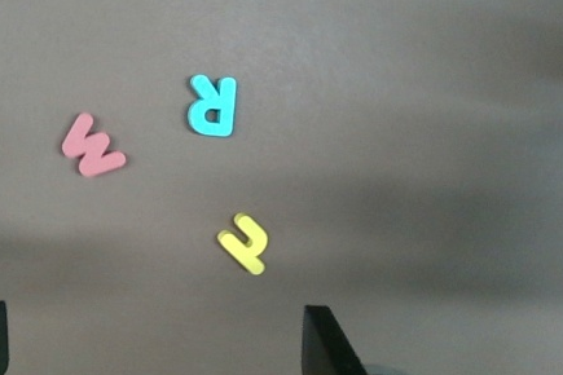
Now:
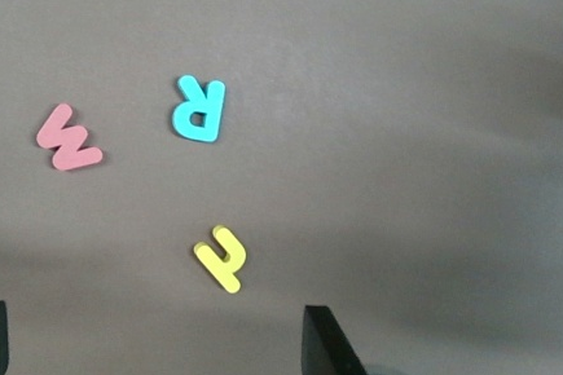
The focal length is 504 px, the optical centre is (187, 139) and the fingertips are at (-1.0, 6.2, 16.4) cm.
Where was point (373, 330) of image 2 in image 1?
[389, 298]
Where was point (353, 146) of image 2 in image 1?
[362, 127]
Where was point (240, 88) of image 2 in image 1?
[250, 82]
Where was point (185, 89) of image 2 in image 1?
[198, 88]
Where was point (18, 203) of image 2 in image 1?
[50, 210]
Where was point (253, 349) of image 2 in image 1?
[278, 325]
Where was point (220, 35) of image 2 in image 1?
[228, 32]
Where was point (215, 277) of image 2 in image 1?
[239, 262]
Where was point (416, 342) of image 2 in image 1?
[429, 304]
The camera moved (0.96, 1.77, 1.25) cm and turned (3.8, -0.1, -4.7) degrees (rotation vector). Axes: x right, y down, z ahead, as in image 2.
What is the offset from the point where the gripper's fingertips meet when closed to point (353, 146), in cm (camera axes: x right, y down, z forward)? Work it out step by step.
In image 1: (362, 127)
Lens distortion: small
Corrected for the turn = (362, 127) rotated by (-3.8, 0.1, 4.7) degrees = (362, 175)
Parallax in y = 175 - 146 = 29 px
Pixels from centre = 175 - 139 = 36 px
Depth = (focal length * move down - pixels from centre * move ahead) / parallax = (504 * 1.77 - 36 * 1.25) / 29 = (892.08 - 45) / 29 = 847.08 / 29 = 29.2 cm
Right of the camera = (x - centre x) * depth / focal length = (353 - 187) * 29.2 / 504 = 9.6 cm
Down from the camera = (y - centre y) * depth / focal length = (146 - 139) * 29.2 / 504 = 0.4 cm
From the fingertips = (right, down, depth) - fingertips = (9.6, 0.4, 29.2) - (-1.0, 6.2, 16.4) = (10.6, -5.8, 12.8) cm
Between the fingers? no
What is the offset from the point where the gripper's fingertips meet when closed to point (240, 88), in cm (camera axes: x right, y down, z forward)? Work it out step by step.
In image 1: (250, 82)
Lens distortion: small
Corrected for the turn = (250, 82) rotated by (-3.8, 0.1, 4.7) degrees = (254, 121)
Parallax in y = 121 - 88 = 33 px
Pixels from centre = 121 - 139 = -18 px
Depth = (focal length * move down - pixels from centre * move ahead) / parallax = (504 * 1.77 - (-18) * 1.25) / 33 = (892.08 - (-22.5)) / 33 = 914.58 / 33 = 27.7 cm
Right of the camera = (x - centre x) * depth / focal length = (240 - 187) * 27.7 / 504 = 2.9 cm
Down from the camera = (y - centre y) * depth / focal length = (88 - 139) * 27.7 / 504 = -2.8 cm
From the fingertips = (right, down, depth) - fingertips = (2.9, -2.8, 27.7) - (-1.0, 6.2, 16.4) = (3.9, -9.0, 11.3) cm
Between the fingers? no
